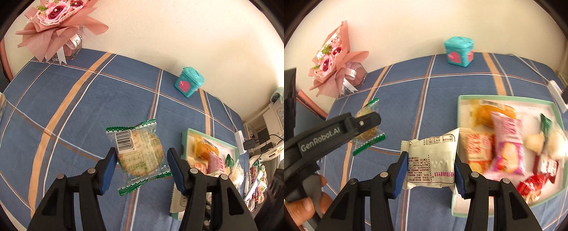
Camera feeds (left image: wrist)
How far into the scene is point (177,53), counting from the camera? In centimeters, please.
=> 33.8 centimeters.
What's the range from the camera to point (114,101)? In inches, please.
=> 10.6 inches.
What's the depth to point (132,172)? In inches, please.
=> 3.8 inches.
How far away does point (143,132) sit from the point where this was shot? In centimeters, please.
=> 11.5 centimeters.
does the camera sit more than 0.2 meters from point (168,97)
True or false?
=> True.
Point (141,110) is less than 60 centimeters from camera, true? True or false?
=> True.
